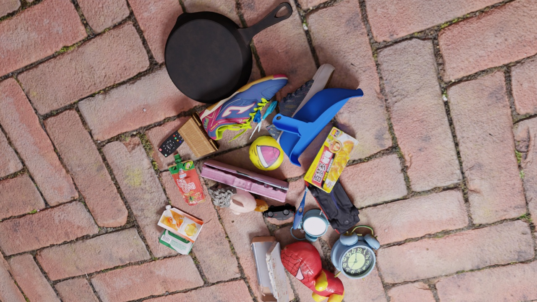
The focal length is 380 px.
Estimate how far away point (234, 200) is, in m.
1.00
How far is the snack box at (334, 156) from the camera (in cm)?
96.6
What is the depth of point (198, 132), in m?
0.98
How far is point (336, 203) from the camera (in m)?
0.99
